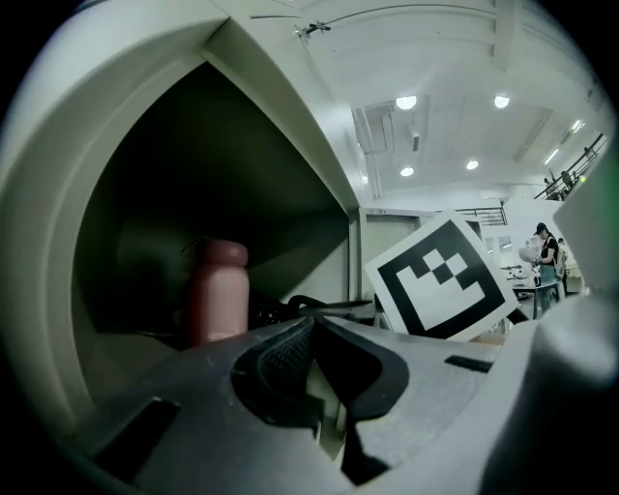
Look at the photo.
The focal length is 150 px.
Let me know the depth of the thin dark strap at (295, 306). 0.189 m
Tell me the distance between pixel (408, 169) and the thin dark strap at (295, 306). 6.472 m
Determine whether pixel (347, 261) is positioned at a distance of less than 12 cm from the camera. no
